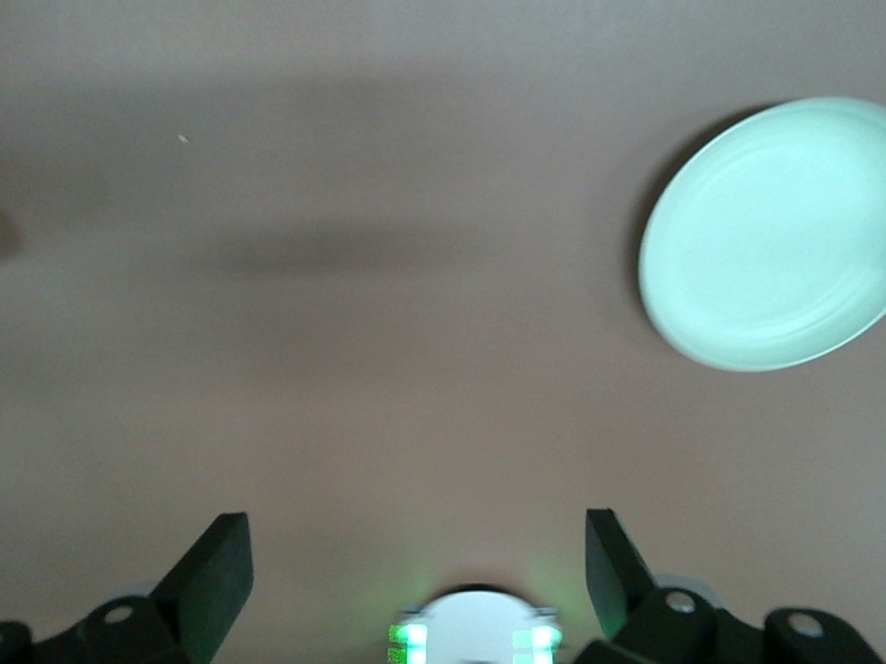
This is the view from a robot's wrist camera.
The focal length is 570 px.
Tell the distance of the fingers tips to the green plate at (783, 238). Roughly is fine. 43 cm
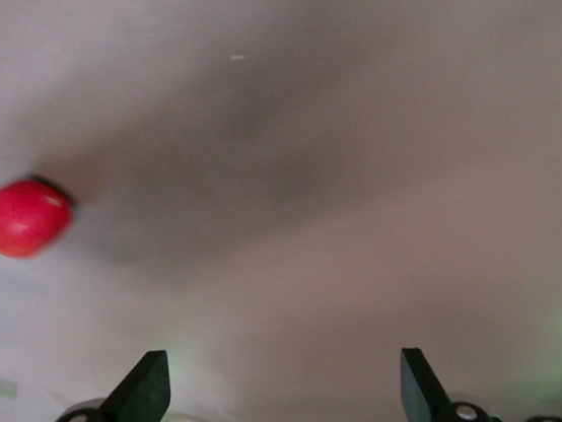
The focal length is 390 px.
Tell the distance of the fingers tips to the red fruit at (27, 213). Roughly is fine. 33 cm
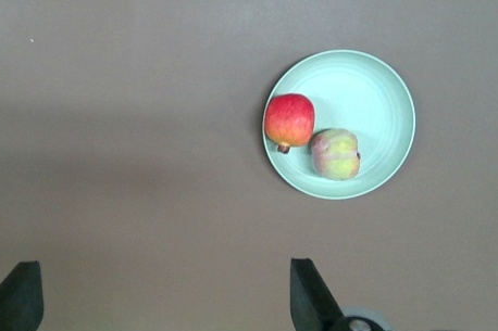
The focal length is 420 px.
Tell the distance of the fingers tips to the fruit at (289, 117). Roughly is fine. 44 cm
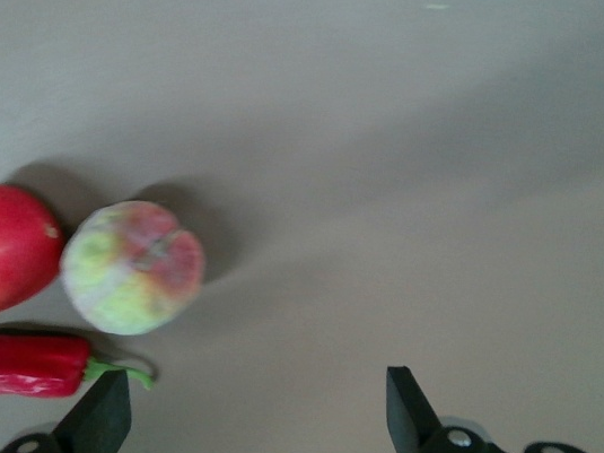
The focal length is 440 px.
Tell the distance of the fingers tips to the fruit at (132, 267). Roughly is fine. 9 cm
